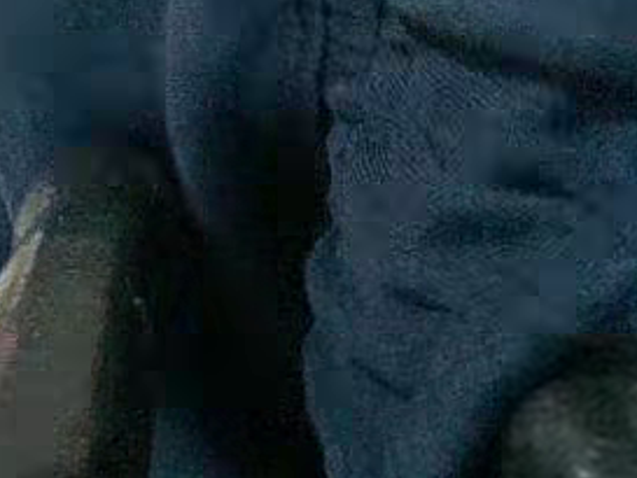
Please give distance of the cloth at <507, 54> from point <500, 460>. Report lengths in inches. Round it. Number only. 1
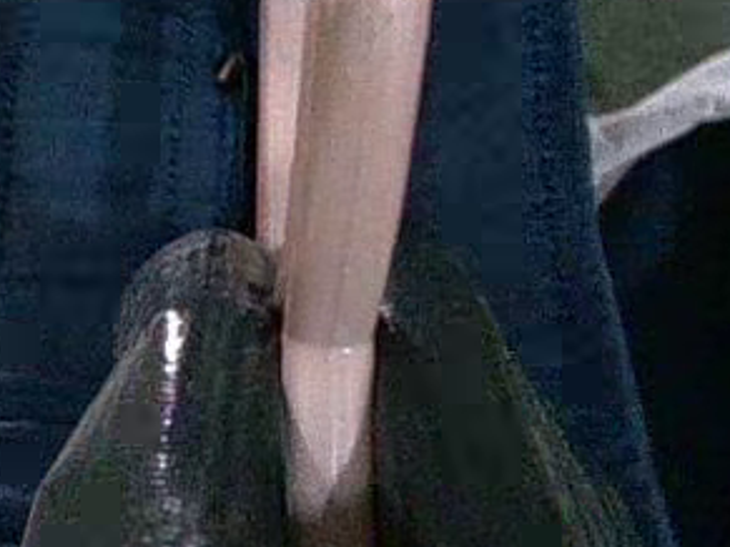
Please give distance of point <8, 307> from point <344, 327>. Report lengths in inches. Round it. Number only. 2
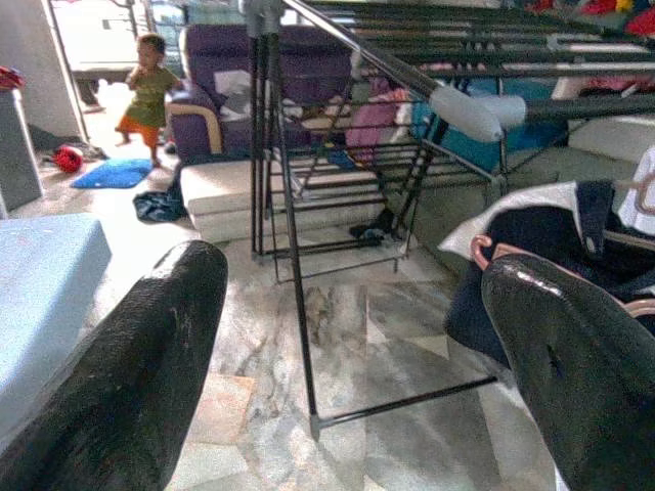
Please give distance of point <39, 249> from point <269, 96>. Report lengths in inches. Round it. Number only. 34
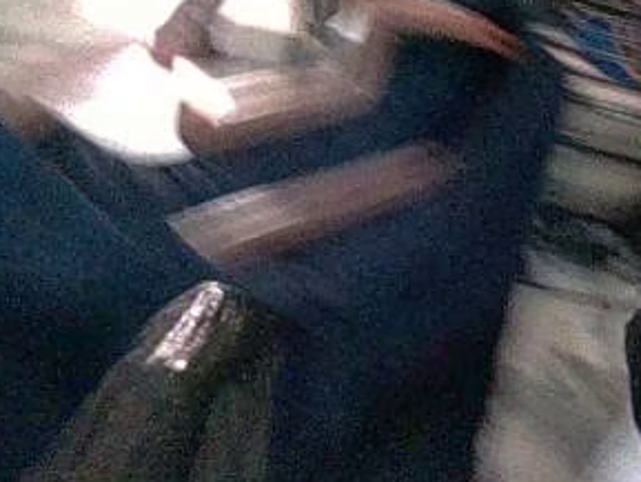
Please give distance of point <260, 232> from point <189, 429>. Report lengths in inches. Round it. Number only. 8
